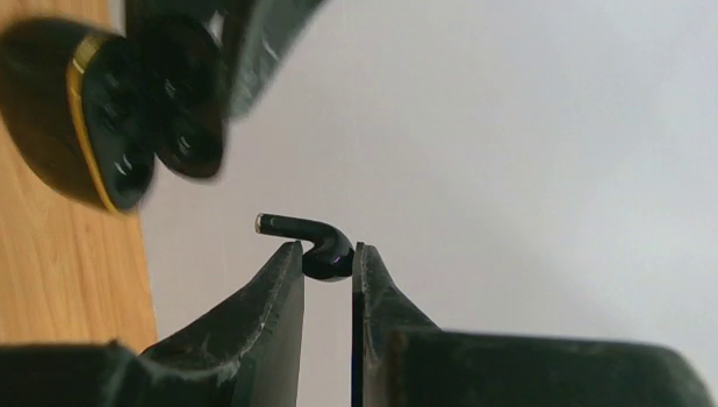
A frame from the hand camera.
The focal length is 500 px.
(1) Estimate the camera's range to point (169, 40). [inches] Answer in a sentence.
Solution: The estimated depth of point (169, 40) from the camera is 4.8 inches.
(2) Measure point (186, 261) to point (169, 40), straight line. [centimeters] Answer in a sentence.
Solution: The segment joining point (186, 261) and point (169, 40) has a length of 43.8 centimeters.
